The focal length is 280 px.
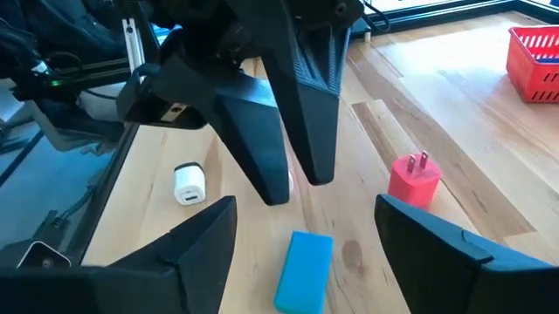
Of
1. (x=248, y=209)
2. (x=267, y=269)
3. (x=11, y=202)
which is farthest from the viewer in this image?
(x=11, y=202)

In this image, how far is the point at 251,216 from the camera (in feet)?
0.924

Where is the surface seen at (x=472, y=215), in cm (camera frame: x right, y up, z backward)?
(16.7, -5.2, -25.0)

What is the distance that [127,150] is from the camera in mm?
389

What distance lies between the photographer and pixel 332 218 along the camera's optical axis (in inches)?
10.54

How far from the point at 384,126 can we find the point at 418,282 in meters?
0.300

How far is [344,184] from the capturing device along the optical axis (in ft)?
0.973

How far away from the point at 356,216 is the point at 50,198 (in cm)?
188.4

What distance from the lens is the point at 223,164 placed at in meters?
0.344

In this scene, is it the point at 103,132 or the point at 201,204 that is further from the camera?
the point at 103,132

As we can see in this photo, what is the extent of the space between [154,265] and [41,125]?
1515 mm

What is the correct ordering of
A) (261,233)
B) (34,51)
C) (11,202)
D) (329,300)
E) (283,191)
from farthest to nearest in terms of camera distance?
1. (11,202)
2. (34,51)
3. (261,233)
4. (329,300)
5. (283,191)

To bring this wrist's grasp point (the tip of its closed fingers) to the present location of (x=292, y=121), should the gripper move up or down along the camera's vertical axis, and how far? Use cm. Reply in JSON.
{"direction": "up", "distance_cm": 3.1}

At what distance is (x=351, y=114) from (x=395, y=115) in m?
0.056

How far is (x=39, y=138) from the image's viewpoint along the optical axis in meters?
2.046

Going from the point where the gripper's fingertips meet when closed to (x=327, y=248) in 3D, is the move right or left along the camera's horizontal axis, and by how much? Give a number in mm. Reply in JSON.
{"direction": "right", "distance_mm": 24}

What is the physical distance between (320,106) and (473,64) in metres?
0.457

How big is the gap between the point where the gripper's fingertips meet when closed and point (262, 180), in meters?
0.022

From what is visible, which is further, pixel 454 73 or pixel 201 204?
pixel 454 73

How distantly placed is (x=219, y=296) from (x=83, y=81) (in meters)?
0.644

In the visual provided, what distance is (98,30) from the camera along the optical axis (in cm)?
101.8

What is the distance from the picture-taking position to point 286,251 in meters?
0.249

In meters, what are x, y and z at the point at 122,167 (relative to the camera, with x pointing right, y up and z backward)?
(-0.210, -0.012, -0.363)

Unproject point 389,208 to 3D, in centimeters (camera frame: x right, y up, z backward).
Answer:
(3.5, -1.7, -9.4)

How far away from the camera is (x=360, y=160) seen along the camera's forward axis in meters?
0.318

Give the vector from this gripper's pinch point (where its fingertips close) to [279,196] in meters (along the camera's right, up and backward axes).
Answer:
(-0.013, 0.002, -0.007)
